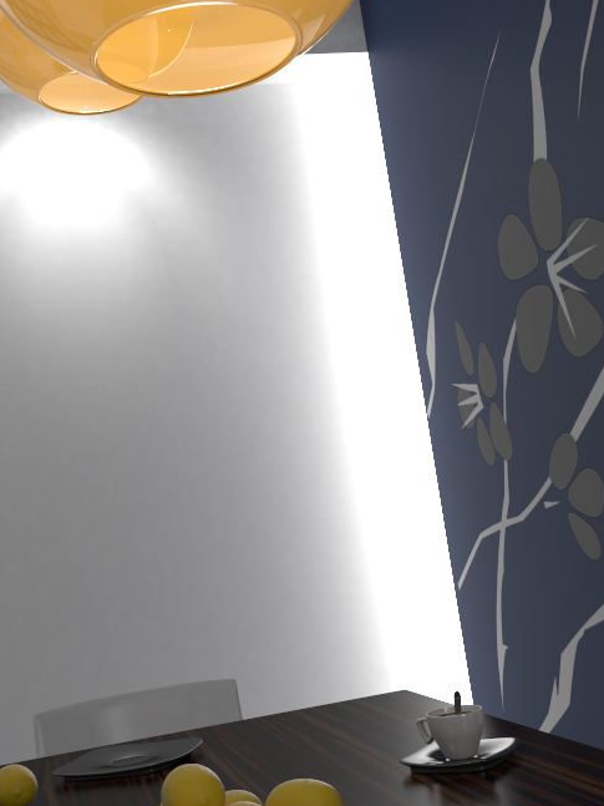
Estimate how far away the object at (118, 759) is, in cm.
191.6
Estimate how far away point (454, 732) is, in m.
1.541
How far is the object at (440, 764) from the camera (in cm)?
156.7
